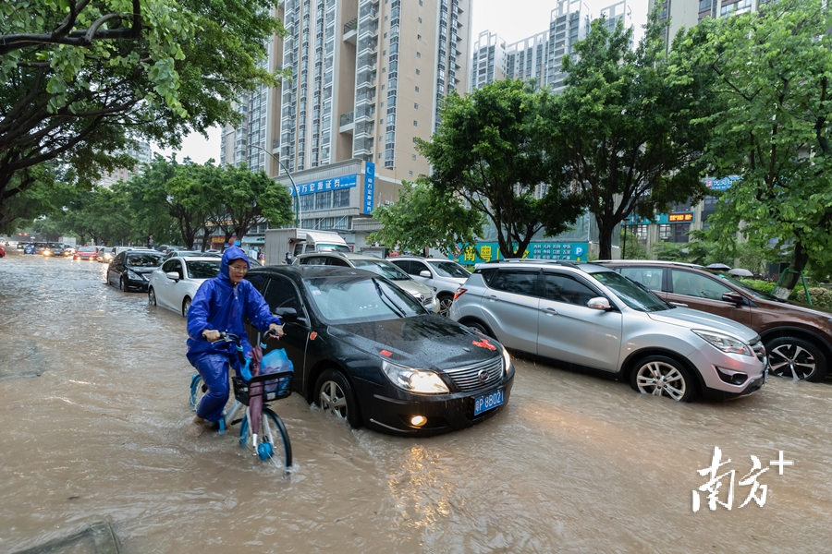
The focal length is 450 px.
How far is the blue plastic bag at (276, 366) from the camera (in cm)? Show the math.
Edge pixels: (277, 348), (277, 395)
Real size ≈ 32.1 cm
Apparent size = 395 − 348 = 47 px
Depth = focal length × real size ÷ apparent size = 450 × 32.1 ÷ 47 = 307.3 cm
